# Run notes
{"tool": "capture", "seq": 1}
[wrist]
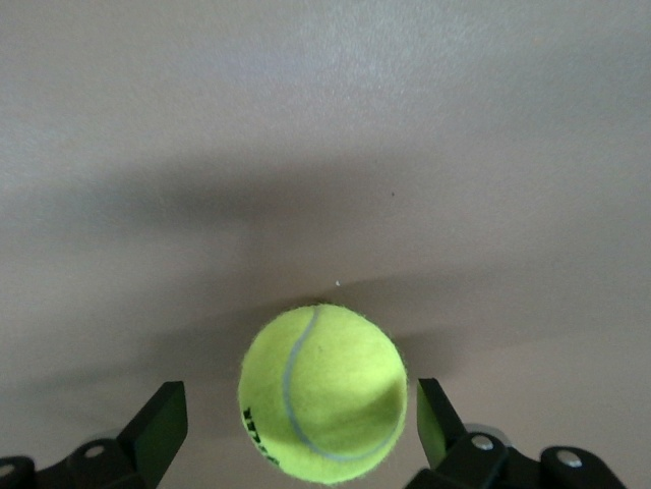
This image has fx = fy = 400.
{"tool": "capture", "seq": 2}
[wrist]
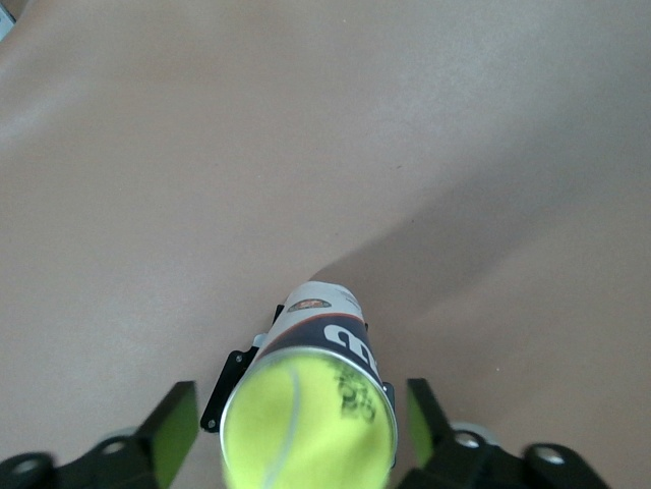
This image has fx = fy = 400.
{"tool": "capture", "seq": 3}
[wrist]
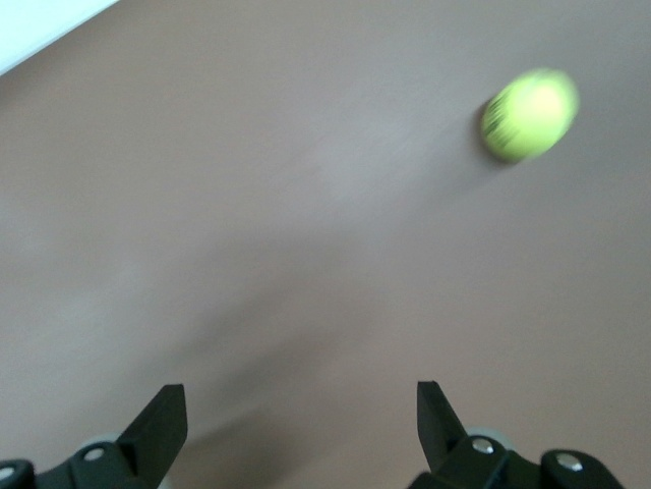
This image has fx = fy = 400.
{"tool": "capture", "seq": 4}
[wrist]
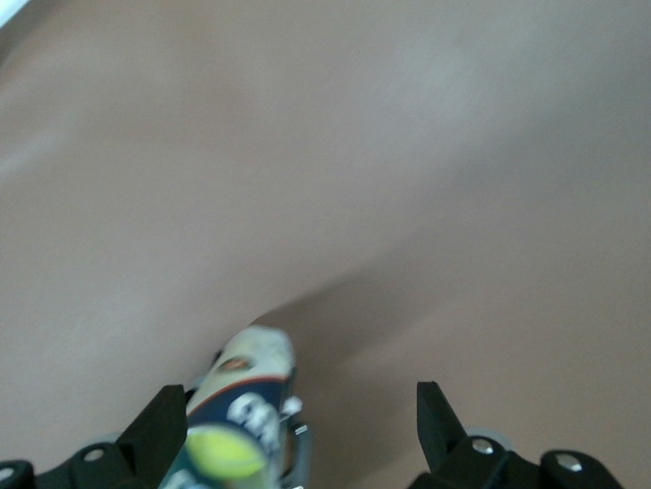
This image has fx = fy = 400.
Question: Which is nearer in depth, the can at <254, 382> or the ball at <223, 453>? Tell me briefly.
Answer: The ball is the nearer one.

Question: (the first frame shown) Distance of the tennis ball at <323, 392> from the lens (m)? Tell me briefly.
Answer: It's roughly 0.136 m from the lens.

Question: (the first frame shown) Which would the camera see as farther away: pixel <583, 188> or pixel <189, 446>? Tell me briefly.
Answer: Probably pixel <189, 446>.

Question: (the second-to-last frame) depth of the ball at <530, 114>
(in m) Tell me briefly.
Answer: Approximately 0.332 m.

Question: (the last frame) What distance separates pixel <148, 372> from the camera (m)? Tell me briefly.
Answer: The camera is 0.423 m from pixel <148, 372>.

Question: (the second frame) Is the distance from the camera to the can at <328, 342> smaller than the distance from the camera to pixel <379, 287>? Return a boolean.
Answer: true

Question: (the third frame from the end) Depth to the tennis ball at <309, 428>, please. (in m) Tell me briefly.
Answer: Close to 0.149 m.

